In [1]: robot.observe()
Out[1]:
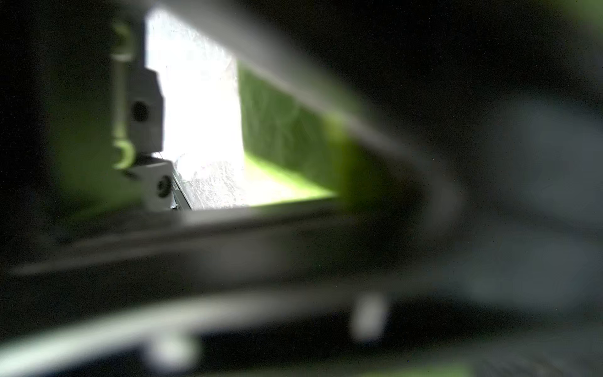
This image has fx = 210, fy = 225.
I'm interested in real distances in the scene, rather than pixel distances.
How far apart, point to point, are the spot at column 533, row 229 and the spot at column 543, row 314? 0.5 inches.
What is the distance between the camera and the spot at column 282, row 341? 1.3 inches.
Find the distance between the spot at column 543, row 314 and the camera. 1.2 inches.
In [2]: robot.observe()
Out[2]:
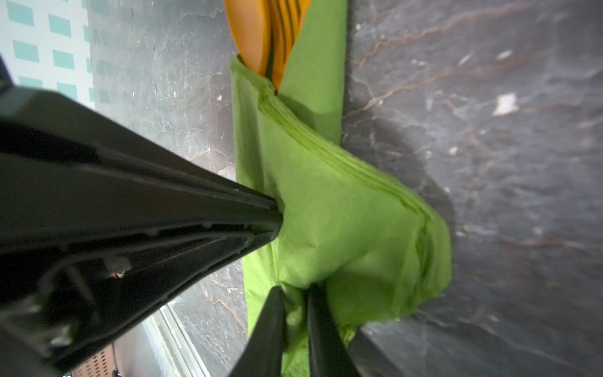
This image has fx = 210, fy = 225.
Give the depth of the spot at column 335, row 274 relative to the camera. 3.2 inches.
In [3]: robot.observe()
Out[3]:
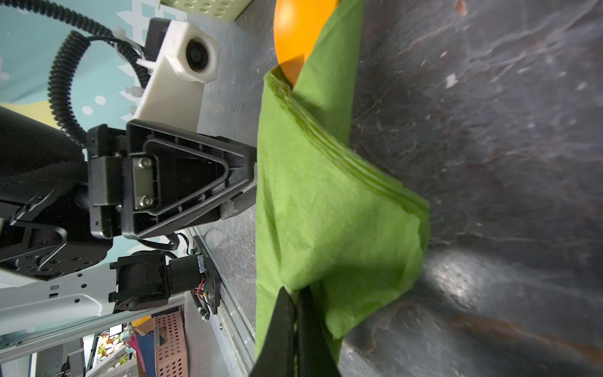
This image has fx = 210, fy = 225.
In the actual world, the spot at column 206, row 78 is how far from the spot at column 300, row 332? 6.9 inches.
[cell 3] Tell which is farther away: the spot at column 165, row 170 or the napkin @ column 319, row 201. The spot at column 165, row 170.
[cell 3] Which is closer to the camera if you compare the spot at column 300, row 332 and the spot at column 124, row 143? The spot at column 300, row 332.
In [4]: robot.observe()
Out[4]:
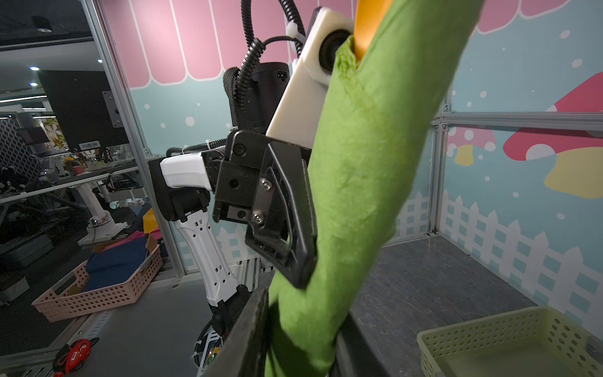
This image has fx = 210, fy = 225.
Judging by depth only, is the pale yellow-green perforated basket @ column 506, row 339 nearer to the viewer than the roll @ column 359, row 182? No.
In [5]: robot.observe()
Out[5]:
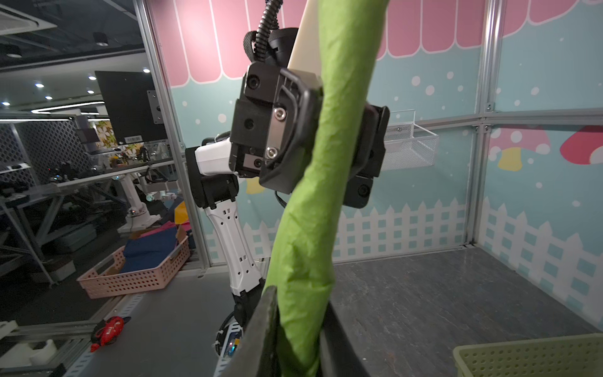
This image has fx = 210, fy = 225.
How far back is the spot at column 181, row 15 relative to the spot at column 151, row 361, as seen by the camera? 5.1 inches.
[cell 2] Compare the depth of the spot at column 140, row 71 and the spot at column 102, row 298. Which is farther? The spot at column 140, row 71.
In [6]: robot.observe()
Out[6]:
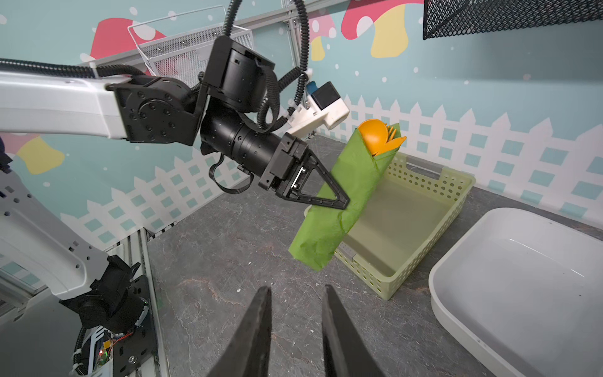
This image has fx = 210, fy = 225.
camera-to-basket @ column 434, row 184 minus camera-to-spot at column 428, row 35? 5.9 inches.
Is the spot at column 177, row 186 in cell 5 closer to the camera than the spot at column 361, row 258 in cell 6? No.
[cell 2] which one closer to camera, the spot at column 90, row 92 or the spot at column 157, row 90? The spot at column 157, row 90.
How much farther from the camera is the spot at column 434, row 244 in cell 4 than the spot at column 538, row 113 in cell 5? 9.1 inches.
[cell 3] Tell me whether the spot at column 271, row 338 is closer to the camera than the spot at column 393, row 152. Yes.
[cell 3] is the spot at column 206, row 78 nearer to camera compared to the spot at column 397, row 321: No.
